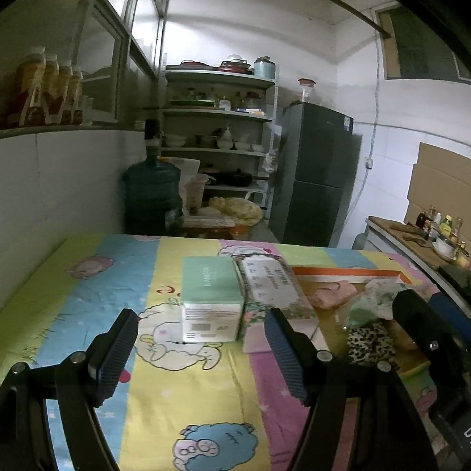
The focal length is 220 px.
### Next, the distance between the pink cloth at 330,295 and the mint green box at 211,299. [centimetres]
Close to 19.9 centimetres.

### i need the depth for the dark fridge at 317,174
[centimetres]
171.4 centimetres or so.

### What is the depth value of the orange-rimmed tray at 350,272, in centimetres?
I'd say 34.0 centimetres.

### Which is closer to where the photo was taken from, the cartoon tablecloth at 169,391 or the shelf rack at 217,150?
The cartoon tablecloth is closer to the camera.

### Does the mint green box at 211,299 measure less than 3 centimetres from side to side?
no

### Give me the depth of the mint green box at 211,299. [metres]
0.215 metres.

